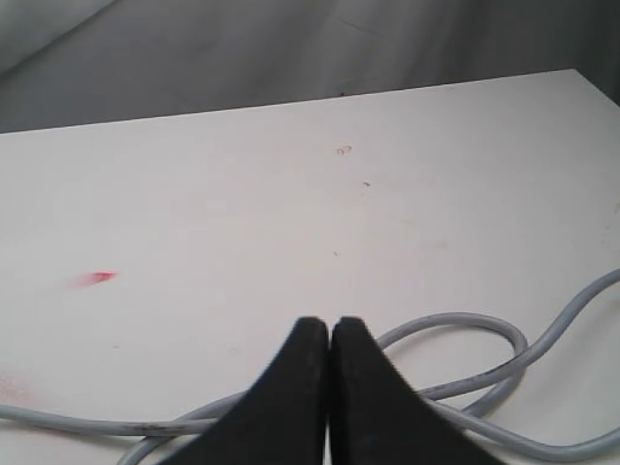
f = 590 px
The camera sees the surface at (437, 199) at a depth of 483 millimetres.
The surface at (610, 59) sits 969 millimetres from the camera.
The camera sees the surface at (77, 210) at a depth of 525 millimetres.
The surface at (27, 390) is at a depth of 362 millimetres.
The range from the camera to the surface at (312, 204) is 497 millimetres.
